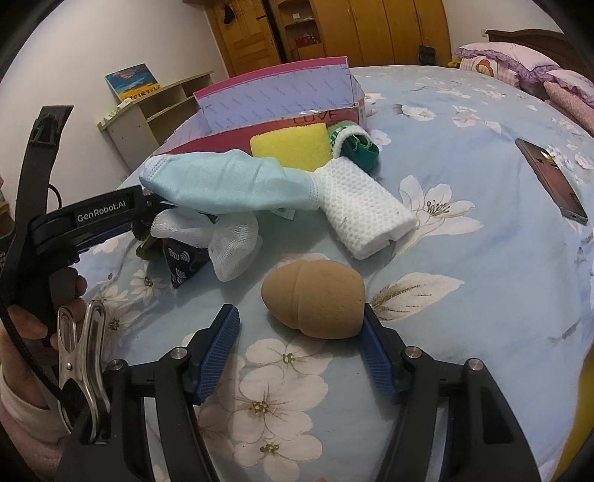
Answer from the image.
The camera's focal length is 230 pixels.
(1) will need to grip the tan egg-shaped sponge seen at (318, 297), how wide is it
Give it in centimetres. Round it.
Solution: roughly 5 cm
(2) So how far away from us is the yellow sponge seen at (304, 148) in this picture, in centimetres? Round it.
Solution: roughly 18 cm
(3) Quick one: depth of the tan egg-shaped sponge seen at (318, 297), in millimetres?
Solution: roughly 97 mm
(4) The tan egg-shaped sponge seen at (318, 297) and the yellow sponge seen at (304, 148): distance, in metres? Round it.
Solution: roughly 0.13 m
